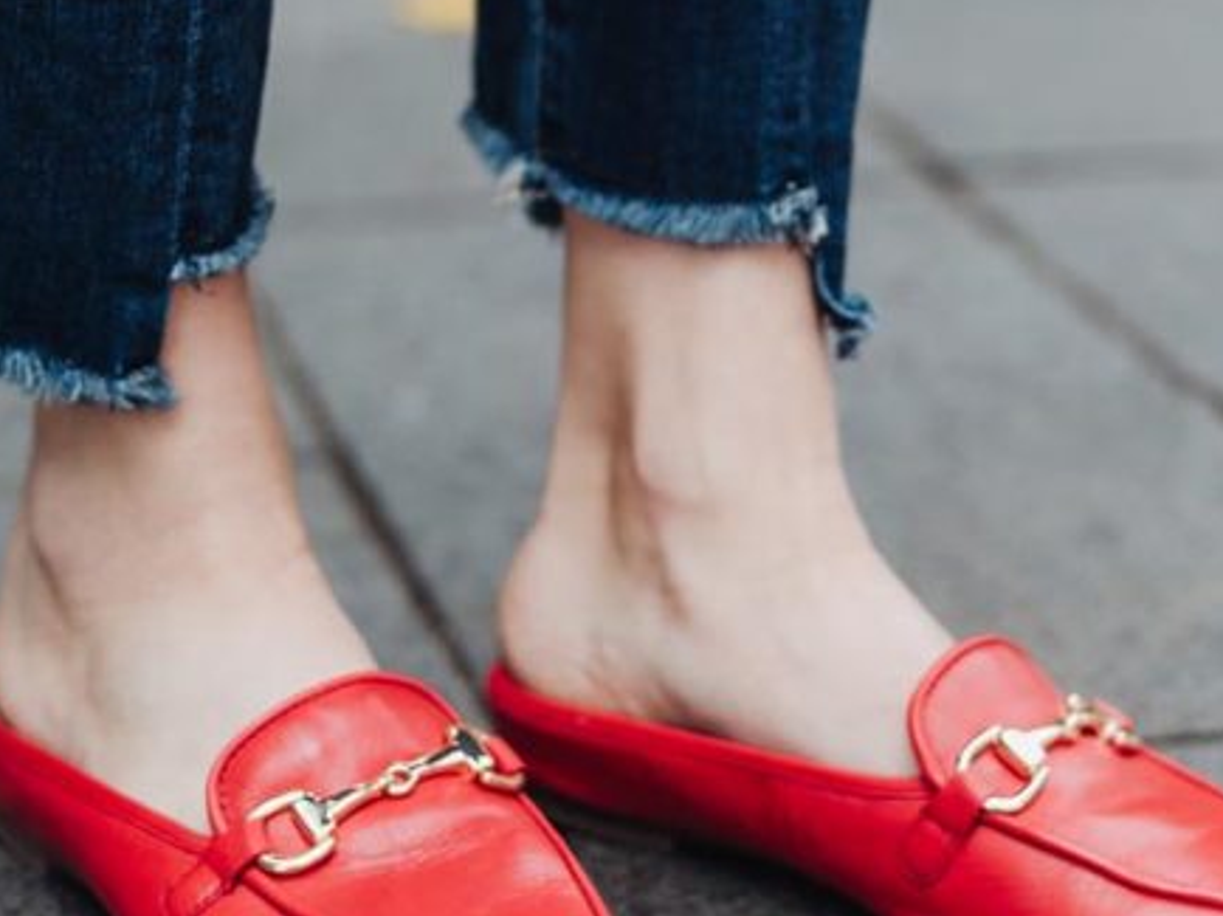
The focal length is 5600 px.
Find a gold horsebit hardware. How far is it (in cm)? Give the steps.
Location: (376, 790)
Opposite edges: (252, 855), (488, 751)
Size in pixels = √((488 - 252)² + (855 - 751)²) = 258 px
Real size ≈ 6.3 cm
Depth = focal length × real size / size in pixels = 5600 × 6.3 / 258 = 136.7 cm
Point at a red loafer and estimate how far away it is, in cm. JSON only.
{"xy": [1015, 846], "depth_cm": 137.9}
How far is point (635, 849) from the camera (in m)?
1.472
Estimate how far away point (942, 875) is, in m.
1.388
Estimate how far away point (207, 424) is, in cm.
138.9
